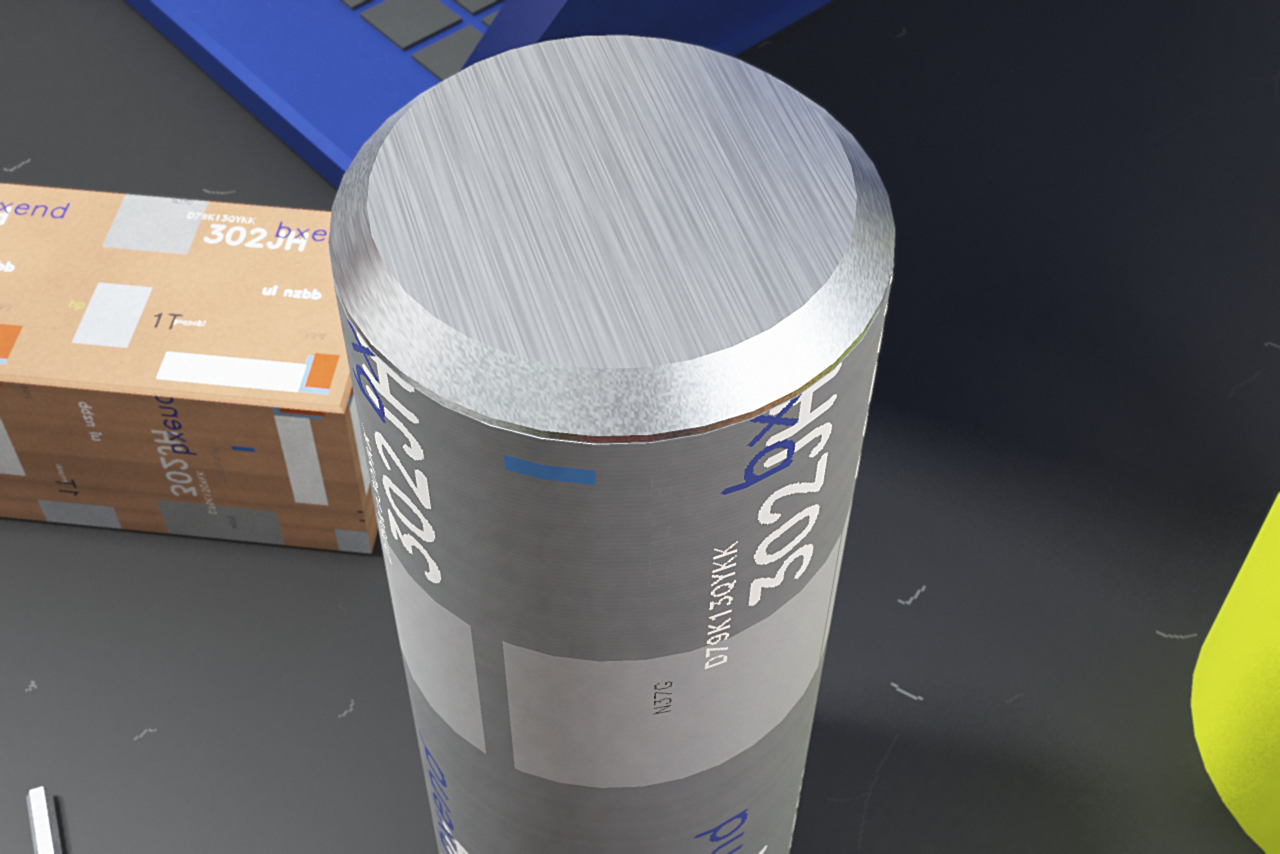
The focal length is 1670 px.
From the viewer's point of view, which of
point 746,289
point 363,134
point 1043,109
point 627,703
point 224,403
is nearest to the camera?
point 746,289

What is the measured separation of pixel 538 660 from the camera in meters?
0.170

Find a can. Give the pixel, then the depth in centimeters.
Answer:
(612,433), 14.0 centimeters

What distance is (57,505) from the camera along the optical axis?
0.951 ft

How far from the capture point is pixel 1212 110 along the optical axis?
1.213 feet

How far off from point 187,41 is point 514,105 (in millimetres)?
233

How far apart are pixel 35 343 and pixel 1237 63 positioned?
267 mm

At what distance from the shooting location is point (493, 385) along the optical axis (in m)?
0.141

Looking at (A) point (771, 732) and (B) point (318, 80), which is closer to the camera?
(A) point (771, 732)

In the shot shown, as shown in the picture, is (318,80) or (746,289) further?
(318,80)

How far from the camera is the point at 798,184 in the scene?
0.508 feet

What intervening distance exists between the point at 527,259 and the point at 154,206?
0.161m

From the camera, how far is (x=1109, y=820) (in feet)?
0.854

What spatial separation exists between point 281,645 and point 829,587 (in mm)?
126

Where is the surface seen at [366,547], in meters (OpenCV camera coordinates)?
(-0.047, 0.021, 0.289)

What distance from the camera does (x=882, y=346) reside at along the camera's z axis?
0.324m

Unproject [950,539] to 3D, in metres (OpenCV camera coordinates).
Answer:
(0.055, 0.020, 0.294)

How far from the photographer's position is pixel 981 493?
0.301 m
